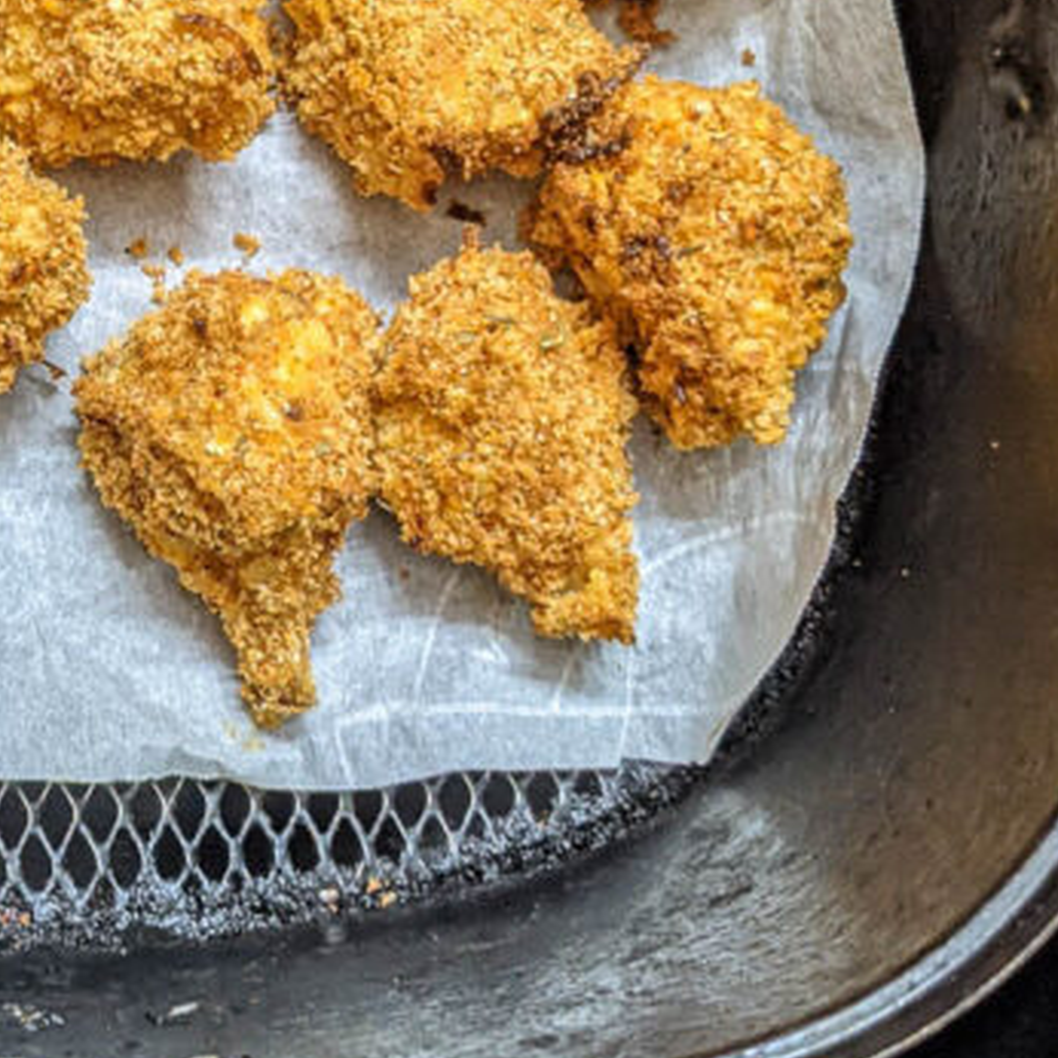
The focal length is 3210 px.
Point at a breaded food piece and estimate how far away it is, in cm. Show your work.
Location: (240, 457)
Endpoints: (221, 270), (270, 726)
Apparent size = √((270 − 221)² + (726 − 270)²) = 459 px
Physical size ≈ 5.3 cm
Depth = focal length × physical size ÷ apparent size = 3210 × 5.3 ÷ 459 = 37.1 cm
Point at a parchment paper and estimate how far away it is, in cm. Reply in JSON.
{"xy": [7, 506], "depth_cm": 38.6}
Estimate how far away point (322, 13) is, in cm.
38.2
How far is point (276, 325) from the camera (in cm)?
37.7
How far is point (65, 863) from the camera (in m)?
0.381
